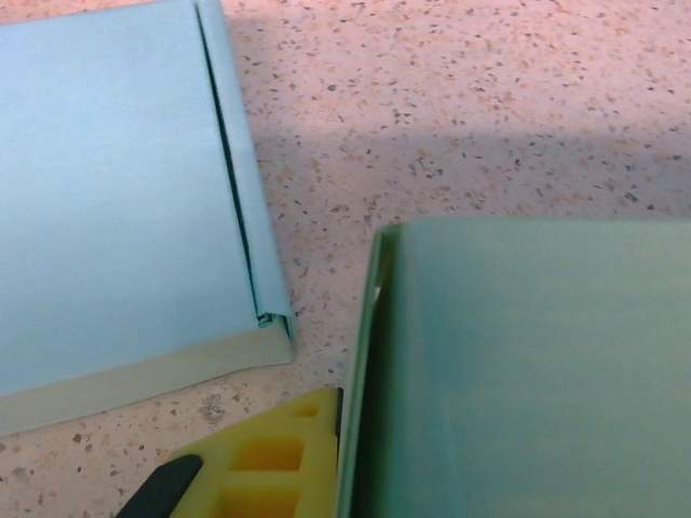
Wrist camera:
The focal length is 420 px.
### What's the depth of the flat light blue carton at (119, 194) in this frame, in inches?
4.0 in or so.

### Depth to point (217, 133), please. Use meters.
About 0.109 m from the camera.

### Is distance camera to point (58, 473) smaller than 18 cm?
yes

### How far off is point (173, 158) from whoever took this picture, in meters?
Somewhere near 0.106 m.

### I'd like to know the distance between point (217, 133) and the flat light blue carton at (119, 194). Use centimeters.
That's roughly 2.9 cm.

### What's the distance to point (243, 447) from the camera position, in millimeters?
Roughly 68 mm.

